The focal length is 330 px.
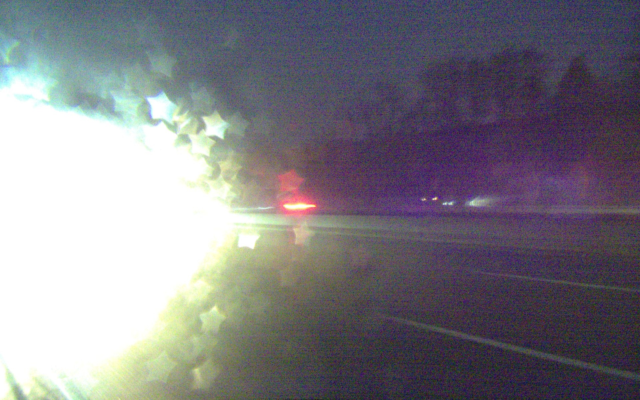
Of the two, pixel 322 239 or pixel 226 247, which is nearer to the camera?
pixel 226 247

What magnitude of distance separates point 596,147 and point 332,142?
34.6 metres

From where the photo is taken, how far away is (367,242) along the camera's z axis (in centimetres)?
1293

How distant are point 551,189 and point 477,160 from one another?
7492 millimetres

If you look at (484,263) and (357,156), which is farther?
(357,156)

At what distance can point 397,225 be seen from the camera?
1406cm

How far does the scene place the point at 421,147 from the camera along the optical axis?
42.8 metres

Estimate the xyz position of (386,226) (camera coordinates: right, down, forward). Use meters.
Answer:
(3.09, 1.15, 14.44)

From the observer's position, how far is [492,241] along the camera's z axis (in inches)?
452

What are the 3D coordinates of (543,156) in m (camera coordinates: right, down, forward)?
(23.05, -4.14, 33.57)

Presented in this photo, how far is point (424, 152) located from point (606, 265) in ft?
117

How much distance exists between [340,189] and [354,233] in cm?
3506

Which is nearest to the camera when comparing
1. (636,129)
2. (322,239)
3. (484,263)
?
(484,263)

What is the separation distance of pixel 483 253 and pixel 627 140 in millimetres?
34579

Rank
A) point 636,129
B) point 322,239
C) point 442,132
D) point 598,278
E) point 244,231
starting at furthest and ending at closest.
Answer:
point 442,132
point 636,129
point 244,231
point 322,239
point 598,278

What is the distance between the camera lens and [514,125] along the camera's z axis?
39.1 metres

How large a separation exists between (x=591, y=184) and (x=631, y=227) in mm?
27290

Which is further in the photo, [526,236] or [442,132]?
[442,132]

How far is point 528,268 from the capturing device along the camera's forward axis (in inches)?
291

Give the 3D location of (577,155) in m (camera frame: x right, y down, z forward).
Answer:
(25.21, -4.03, 31.92)

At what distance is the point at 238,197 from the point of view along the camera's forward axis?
69.2 metres

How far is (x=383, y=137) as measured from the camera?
51178 mm

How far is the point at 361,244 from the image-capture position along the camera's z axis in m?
12.2
